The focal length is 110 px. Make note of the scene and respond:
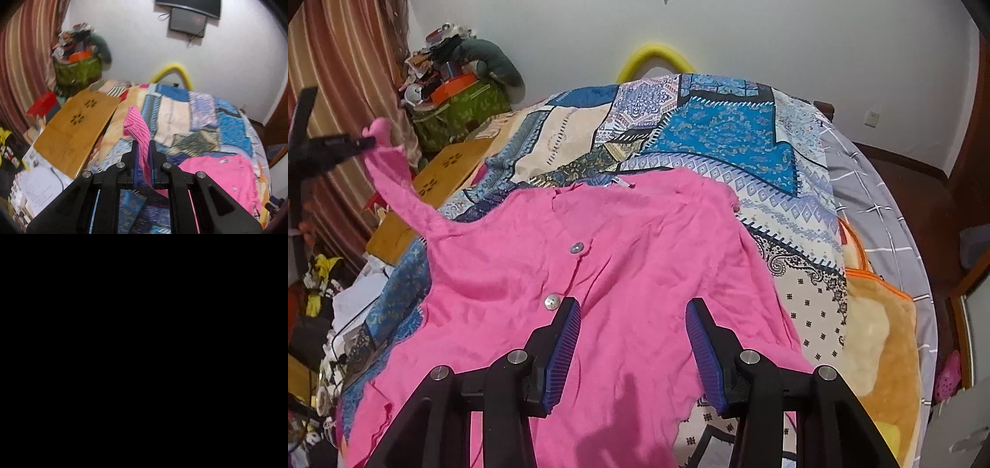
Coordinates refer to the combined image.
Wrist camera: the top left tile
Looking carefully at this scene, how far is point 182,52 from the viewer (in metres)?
1.084

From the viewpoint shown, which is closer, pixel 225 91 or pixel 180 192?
pixel 180 192

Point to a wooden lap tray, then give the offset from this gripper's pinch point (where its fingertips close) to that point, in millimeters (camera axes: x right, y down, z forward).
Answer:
[75, 131], offset (-315, 34, 307)

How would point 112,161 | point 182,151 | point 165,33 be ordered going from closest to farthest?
point 112,161, point 182,151, point 165,33

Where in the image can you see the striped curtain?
[23, 59]

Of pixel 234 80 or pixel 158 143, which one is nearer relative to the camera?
pixel 158 143

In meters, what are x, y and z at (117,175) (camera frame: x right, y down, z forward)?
(-0.018, 0.041, 0.068)

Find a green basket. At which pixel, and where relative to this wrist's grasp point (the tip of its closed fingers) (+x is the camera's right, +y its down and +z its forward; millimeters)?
(77, 70), offset (-737, -544, 862)

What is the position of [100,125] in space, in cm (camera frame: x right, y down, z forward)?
(-20.3, 4.1, 48.8)

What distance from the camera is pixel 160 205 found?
21.5 centimetres

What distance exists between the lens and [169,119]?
1.713 ft

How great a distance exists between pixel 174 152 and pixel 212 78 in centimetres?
127.0

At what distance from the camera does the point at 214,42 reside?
879 millimetres

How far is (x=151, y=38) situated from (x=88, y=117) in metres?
1.118

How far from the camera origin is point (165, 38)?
3.353ft

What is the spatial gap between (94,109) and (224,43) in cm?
150.8

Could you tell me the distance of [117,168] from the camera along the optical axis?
0.073 metres

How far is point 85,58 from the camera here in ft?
3.260

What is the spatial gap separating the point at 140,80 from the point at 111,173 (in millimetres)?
1472

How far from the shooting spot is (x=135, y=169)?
0.078 m
